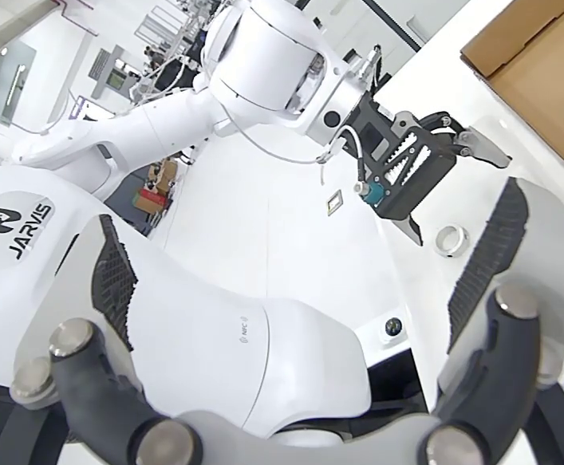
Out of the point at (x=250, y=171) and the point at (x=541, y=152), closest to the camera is the point at (x=541, y=152).
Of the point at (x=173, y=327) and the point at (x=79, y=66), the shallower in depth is the point at (x=173, y=327).
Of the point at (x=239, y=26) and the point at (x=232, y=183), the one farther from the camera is the point at (x=232, y=183).
